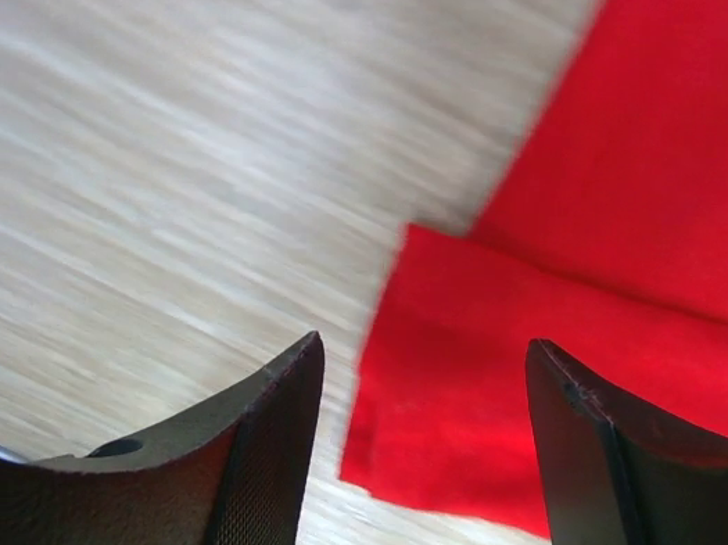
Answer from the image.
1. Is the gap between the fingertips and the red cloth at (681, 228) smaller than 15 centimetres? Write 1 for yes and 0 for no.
1
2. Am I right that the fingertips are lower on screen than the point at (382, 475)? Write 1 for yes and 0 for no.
0
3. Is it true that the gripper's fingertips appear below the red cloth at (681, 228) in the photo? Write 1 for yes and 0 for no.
1
